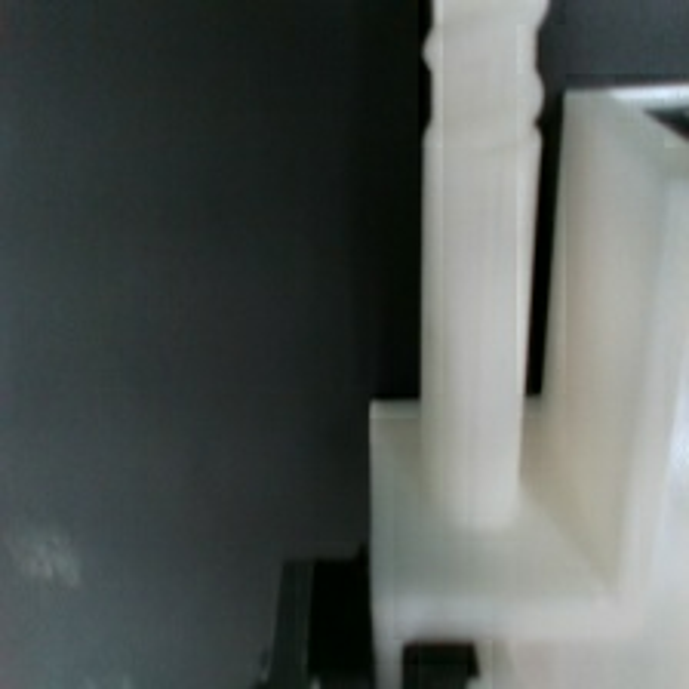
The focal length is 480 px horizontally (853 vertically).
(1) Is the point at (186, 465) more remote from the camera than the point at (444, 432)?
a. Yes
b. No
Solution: a
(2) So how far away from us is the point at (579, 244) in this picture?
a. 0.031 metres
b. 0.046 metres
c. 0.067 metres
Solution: c
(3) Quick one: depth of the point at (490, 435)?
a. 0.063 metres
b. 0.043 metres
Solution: a
